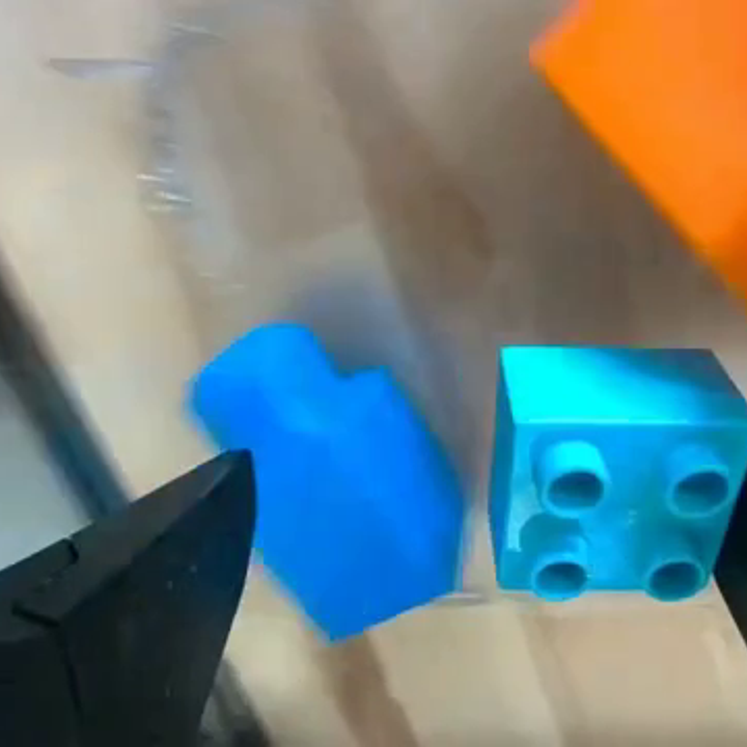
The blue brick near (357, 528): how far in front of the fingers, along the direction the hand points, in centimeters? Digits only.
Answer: 1.2
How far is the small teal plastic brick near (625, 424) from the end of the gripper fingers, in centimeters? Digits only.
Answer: 3.2
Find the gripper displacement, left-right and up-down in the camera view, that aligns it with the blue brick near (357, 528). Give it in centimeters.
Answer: 2.3 to the left, then 1.6 down
